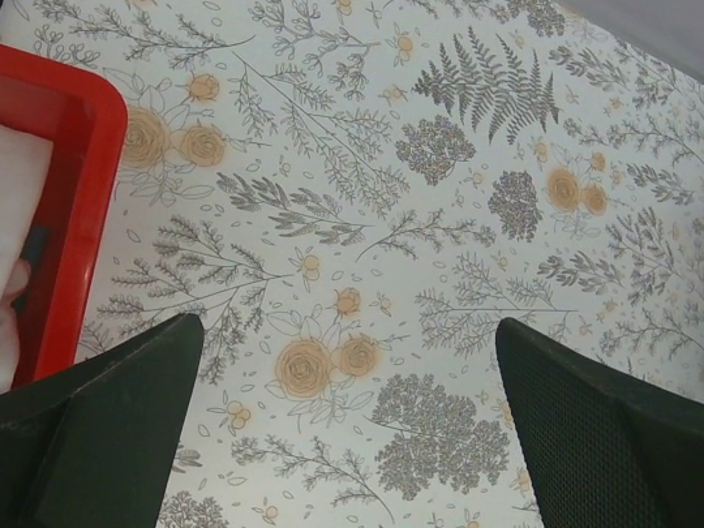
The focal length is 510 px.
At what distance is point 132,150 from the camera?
310 mm

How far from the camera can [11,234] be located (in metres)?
0.241

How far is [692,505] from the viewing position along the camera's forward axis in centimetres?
6.4

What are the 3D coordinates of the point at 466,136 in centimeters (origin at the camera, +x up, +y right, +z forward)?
(10.5, 9.4, 42.2)

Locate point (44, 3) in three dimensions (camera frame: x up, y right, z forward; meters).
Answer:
(0.154, -0.181, 0.297)

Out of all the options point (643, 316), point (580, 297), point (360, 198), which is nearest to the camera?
point (360, 198)

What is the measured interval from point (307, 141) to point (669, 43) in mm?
454

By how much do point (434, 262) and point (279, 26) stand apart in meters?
0.206

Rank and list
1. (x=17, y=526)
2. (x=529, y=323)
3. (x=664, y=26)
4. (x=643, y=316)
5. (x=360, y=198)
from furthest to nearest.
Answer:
(x=664, y=26)
(x=643, y=316)
(x=529, y=323)
(x=360, y=198)
(x=17, y=526)

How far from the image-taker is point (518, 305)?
1.407 feet

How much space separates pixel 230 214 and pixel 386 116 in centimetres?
14.5

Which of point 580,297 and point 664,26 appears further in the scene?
point 664,26

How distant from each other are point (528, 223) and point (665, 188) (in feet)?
0.648

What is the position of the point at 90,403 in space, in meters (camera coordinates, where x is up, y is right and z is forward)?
(-0.024, -0.045, 0.087)

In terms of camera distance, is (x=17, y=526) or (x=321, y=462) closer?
(x=17, y=526)

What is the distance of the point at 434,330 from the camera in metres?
0.391

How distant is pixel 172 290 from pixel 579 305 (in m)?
0.348

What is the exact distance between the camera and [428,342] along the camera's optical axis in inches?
15.26

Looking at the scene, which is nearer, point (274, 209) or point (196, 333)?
point (196, 333)

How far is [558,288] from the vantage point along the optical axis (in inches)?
17.71

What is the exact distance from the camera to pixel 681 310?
1.705 feet

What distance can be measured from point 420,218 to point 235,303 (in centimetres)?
15.6

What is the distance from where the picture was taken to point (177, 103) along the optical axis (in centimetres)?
32.5
